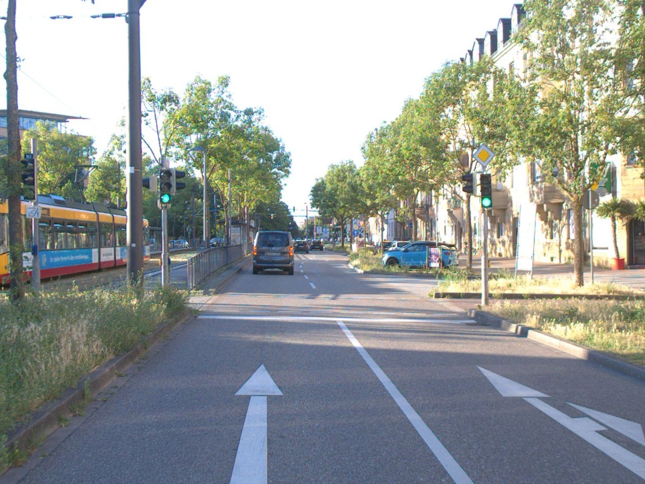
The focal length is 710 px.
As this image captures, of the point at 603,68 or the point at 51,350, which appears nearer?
the point at 51,350

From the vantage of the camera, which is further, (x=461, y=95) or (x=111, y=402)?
(x=461, y=95)

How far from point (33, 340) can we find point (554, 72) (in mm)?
17036

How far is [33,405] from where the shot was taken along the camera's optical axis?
17.0 ft

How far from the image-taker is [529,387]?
7.80 m

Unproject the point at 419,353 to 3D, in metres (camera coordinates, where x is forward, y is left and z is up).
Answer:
(10.11, -1.36, -1.49)

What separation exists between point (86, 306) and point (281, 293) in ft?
35.9

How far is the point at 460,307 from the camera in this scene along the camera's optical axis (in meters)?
17.2

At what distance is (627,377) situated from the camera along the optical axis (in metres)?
8.56

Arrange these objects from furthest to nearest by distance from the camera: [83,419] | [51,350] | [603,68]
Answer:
[603,68]
[51,350]
[83,419]

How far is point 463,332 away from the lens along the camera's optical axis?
41.3 ft

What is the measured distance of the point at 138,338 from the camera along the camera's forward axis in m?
9.17

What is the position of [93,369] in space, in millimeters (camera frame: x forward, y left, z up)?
(7240, 2346, -1245)

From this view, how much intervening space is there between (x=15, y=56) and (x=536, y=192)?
4103 cm

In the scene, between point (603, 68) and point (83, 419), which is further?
point (603, 68)

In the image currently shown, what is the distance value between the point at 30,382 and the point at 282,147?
54815 millimetres

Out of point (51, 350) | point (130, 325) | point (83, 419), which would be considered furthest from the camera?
point (130, 325)

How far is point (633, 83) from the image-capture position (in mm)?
20347

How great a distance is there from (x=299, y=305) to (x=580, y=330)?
7.49 m

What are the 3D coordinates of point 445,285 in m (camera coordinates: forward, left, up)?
(21.86, -3.74, -1.27)

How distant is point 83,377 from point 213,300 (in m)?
11.6

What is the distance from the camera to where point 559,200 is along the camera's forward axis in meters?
43.8

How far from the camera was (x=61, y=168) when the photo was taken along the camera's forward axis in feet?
142
